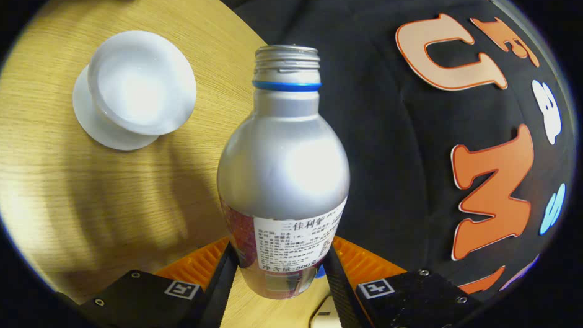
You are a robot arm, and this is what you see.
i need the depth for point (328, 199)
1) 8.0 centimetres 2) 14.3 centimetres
1
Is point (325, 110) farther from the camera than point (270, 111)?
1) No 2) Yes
2
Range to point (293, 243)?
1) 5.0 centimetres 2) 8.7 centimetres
2
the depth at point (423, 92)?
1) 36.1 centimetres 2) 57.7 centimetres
1
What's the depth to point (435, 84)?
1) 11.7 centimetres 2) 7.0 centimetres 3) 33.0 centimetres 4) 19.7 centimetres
3
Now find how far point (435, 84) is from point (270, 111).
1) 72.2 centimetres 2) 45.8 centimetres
2
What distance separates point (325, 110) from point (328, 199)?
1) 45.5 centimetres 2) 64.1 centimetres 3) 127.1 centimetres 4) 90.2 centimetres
1
